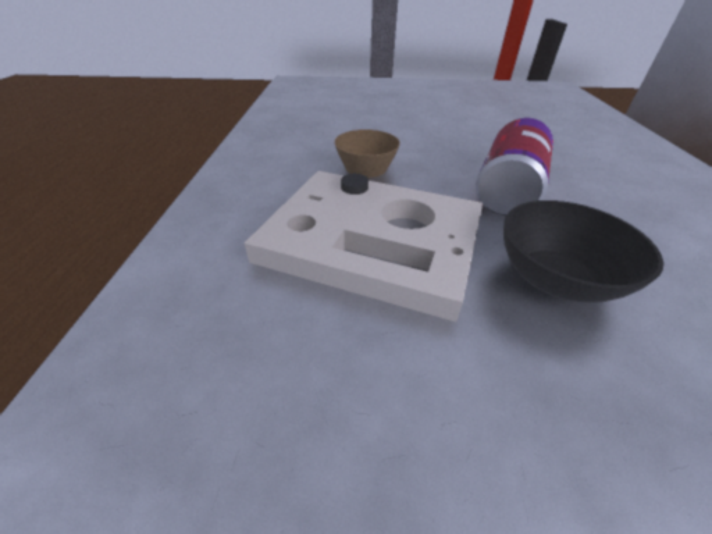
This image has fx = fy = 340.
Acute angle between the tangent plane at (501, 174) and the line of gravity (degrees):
0
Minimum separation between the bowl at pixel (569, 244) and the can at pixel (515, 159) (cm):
2.3
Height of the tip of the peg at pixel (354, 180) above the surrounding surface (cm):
0.9
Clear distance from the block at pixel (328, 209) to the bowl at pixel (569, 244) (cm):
2.2
